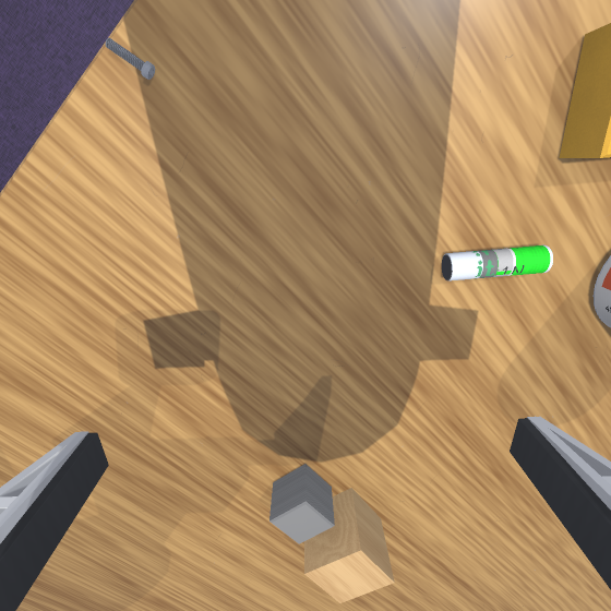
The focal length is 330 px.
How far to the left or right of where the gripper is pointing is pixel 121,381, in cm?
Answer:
Approximately 11.5 cm left.
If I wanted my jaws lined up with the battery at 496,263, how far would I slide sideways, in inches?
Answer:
My estimate is 3.8 in right.
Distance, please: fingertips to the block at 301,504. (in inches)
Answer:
6.3 in away.
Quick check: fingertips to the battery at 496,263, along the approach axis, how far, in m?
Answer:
The battery at 496,263: 0.095 m.
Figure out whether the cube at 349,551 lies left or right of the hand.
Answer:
right
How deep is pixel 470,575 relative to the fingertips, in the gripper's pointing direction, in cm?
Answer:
Pixel 470,575: 11.3 cm.
